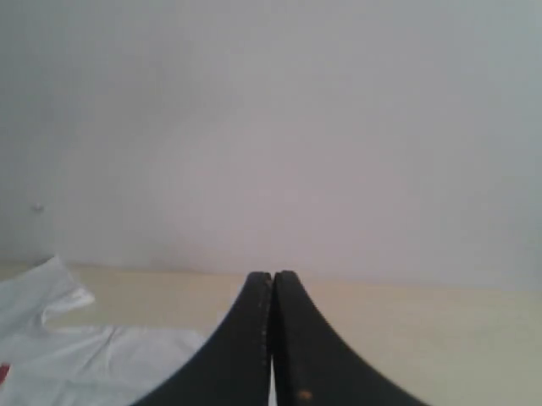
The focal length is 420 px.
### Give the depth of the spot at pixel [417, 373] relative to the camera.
21.9 in from the camera.

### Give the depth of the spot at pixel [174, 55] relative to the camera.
21.8 in from the camera.

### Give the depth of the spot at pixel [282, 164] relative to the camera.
24.3 in from the camera.

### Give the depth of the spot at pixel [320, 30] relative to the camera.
20.5 in from the camera.

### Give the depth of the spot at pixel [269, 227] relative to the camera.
26.9 in from the camera.

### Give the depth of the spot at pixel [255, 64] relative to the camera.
21.6 in from the camera.

